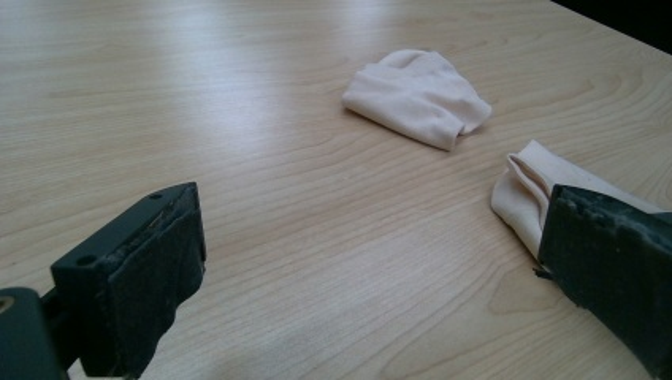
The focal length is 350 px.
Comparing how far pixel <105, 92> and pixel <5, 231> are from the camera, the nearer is pixel <5, 231>.
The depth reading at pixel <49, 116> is 7.7 inches.
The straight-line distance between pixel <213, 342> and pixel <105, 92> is 7.2 inches.
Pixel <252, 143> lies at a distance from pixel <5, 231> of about 4.6 inches.
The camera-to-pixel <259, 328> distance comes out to 5.2 inches.
